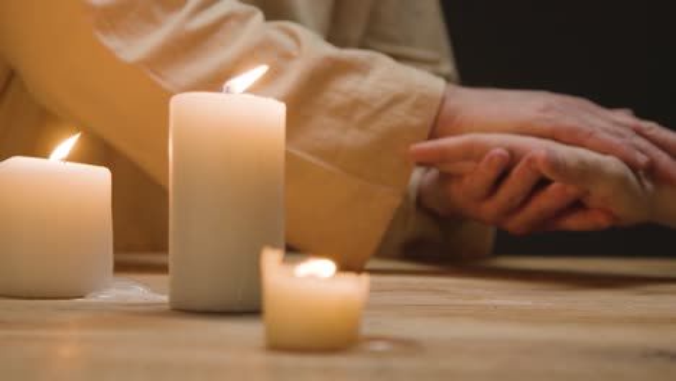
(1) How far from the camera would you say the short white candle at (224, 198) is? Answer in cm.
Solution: 77.7 cm.
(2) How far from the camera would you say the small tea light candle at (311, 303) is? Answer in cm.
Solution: 68.0 cm.
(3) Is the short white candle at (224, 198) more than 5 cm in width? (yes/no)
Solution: Yes.
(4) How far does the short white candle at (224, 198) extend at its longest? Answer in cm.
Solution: 13.9 cm.
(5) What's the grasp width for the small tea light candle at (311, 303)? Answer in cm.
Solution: 5.4 cm.
